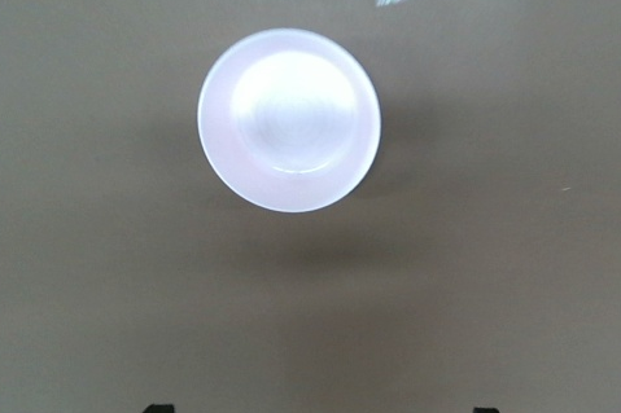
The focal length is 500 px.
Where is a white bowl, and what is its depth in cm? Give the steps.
Location: (289, 108)
Endpoints: (289, 29), (289, 211)
Span in pixels = 211 - 29 = 182 px
Real span: about 13.3 cm
Depth = focal length * real span / span in pixels = 500 * 13.3 / 182 = 36.5 cm
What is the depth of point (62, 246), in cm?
41.1
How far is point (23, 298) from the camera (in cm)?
42.6
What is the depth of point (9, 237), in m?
0.406
